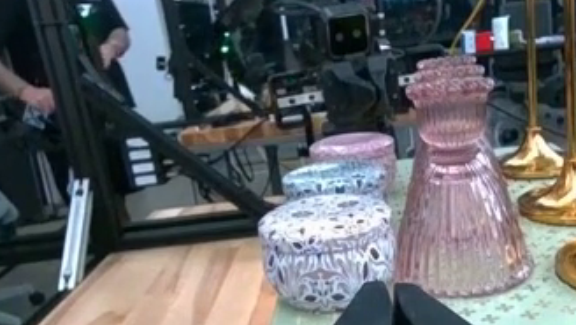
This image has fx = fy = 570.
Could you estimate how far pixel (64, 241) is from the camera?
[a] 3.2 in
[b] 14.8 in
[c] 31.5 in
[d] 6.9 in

c

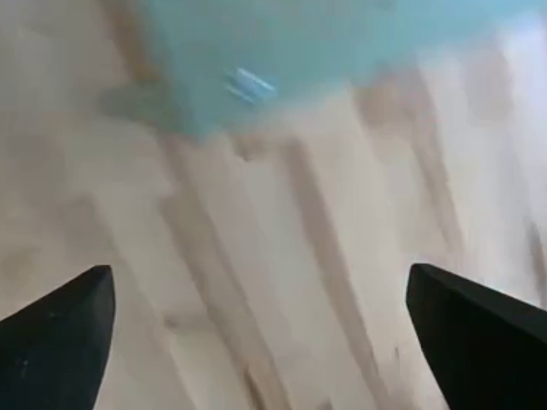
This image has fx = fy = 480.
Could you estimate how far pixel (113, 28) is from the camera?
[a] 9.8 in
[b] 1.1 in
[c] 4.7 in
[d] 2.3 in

a

